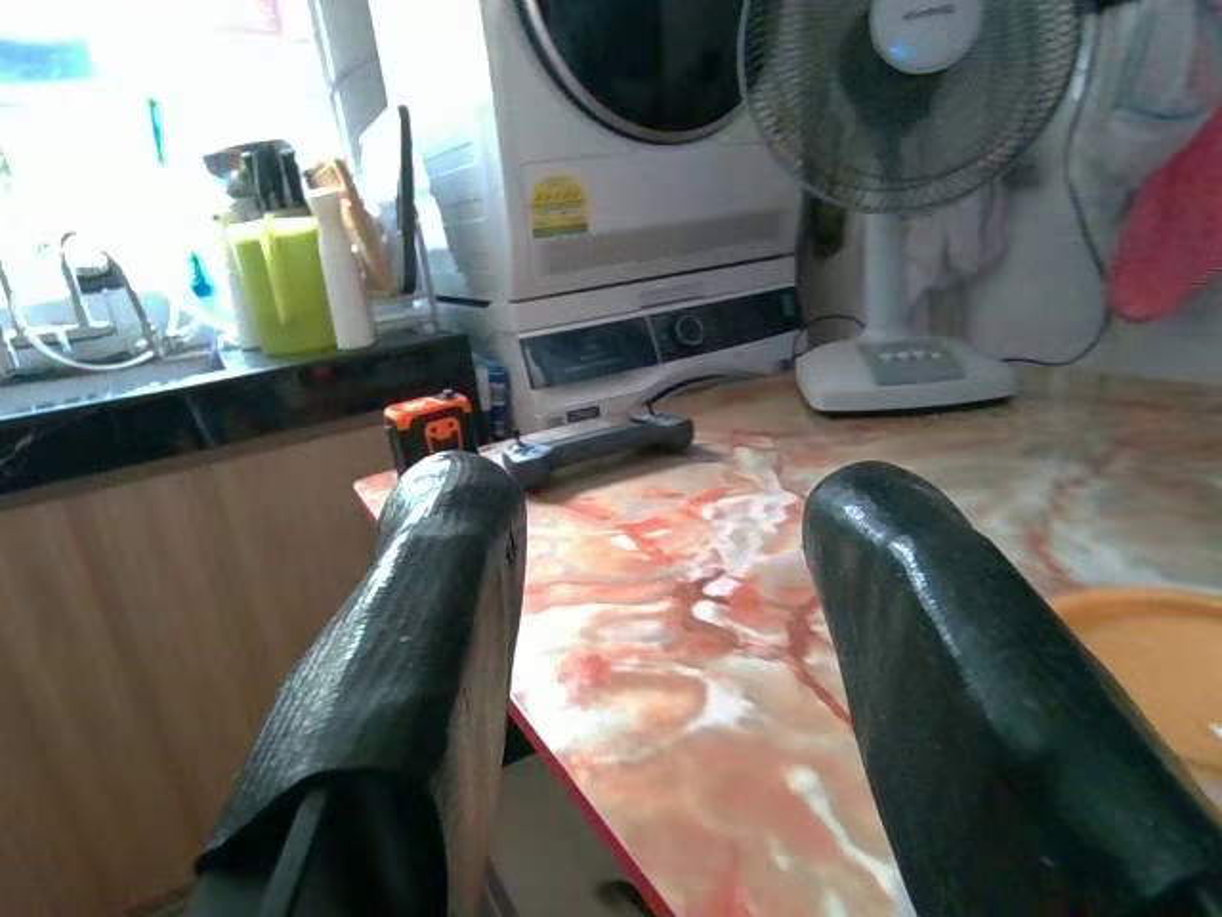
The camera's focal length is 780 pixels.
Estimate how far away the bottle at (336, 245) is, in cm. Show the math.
Physical span ≈ 23.2 cm
Opposite edges: (324, 188), (357, 346)
Span in the image = sqrt((357 - 324)^2 + (346 - 188)^2) = 161 px
Depth = focal length * physical span / span in the image = 780 * 23.2 / 161 = 112.4 cm
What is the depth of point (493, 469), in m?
0.102
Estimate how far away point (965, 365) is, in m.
0.883
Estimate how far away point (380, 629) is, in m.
0.065
